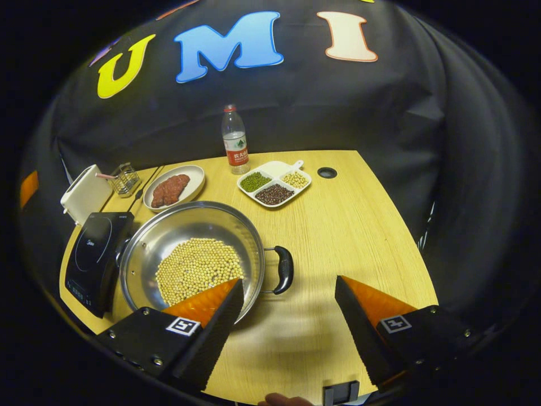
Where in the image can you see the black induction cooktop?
(94, 256)

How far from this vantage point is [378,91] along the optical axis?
1.286 ft

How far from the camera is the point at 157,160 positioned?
2.031ft

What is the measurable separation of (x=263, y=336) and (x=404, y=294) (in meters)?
0.240

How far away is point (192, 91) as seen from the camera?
437mm

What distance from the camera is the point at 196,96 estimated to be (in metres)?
0.454

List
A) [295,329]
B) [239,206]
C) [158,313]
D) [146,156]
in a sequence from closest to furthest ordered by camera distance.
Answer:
[158,313] < [295,329] < [239,206] < [146,156]

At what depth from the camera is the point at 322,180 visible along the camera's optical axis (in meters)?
0.456

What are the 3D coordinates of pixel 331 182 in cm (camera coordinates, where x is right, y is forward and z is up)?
(15.7, 44.5, 6.1)

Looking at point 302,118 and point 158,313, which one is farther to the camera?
point 302,118

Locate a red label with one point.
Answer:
(238, 159)

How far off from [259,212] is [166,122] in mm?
508

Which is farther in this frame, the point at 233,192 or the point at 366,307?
the point at 233,192

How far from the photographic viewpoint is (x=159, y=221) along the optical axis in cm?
31.9

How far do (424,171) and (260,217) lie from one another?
0.628 metres

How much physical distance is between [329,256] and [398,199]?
20.17 inches

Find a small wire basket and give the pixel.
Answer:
[125, 179]

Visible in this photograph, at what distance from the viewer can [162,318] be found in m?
0.064

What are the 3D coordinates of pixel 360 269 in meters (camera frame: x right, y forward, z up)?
(0.150, 0.260, -0.127)

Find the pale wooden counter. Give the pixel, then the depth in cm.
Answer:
(353, 237), 31.2 cm

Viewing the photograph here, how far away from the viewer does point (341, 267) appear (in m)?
0.270
